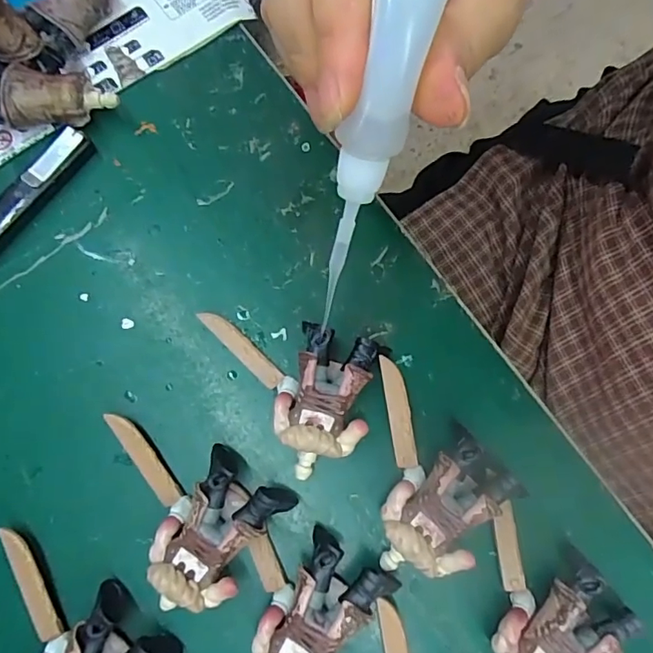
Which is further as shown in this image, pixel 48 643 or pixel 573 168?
pixel 573 168

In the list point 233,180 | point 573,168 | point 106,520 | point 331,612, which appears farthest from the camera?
point 573,168

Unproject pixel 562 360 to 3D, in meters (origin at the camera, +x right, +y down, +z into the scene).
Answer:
(0.160, 0.023, 0.346)

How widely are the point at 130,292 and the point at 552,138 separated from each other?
0.986ft

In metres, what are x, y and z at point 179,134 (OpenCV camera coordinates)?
(-0.071, -0.092, 0.245)

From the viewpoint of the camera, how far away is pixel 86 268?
23.1cm

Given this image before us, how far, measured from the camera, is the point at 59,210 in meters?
0.237

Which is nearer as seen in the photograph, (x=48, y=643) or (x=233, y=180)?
(x=48, y=643)

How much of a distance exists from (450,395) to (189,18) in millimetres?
224

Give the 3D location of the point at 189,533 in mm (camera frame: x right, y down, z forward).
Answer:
(-50, 76, 187)

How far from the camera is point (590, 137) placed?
339mm

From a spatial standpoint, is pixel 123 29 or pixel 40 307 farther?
pixel 123 29

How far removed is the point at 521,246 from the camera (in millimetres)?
362

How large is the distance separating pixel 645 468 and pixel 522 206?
0.191m

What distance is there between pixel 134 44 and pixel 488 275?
0.853 ft

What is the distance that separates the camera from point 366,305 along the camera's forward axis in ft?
0.742

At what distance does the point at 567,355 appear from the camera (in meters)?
0.344

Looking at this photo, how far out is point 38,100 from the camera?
0.757 ft

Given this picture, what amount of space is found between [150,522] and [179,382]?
57mm

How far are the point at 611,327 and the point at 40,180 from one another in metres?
0.321

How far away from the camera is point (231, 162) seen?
9.54 inches

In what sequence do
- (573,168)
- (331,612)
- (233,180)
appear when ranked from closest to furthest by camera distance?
(331,612) → (233,180) → (573,168)

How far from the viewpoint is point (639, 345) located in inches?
11.78
